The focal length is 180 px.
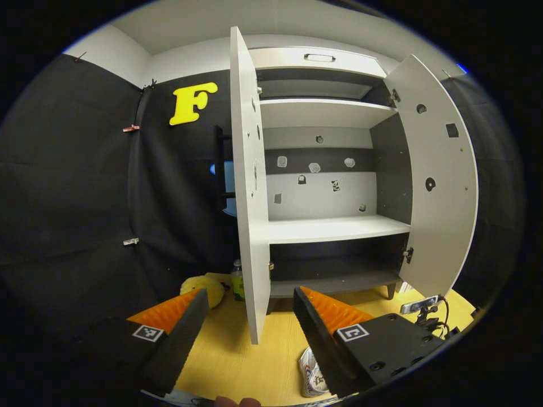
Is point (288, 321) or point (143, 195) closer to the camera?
point (288, 321)

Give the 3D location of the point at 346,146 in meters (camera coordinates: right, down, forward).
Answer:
(0.334, -0.282, 0.709)

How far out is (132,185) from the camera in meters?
0.764

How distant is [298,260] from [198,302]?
0.643 meters

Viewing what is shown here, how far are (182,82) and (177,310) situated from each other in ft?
4.435

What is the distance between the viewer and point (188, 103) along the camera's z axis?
84.8 cm

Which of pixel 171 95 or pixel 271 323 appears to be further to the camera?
pixel 171 95

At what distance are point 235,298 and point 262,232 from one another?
0.454 m

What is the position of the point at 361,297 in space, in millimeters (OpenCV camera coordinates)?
(359, 399, 544)

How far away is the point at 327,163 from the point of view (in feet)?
2.379

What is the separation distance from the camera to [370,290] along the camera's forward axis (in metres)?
0.569

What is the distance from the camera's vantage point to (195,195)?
889 millimetres

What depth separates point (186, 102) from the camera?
33.32 inches

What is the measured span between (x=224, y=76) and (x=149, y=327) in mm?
1288

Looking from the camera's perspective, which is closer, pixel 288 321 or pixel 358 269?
pixel 288 321

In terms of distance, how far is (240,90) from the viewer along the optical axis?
21.1 centimetres

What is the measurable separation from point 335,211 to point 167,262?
93.1 cm

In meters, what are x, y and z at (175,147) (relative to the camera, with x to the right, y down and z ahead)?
(-0.522, -0.360, 0.855)

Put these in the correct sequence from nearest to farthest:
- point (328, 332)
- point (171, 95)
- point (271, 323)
point (328, 332) < point (271, 323) < point (171, 95)

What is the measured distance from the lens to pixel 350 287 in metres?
0.467

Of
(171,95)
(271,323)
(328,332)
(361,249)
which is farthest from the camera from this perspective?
(171,95)

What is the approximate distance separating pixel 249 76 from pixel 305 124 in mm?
406

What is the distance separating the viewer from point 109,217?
602 mm
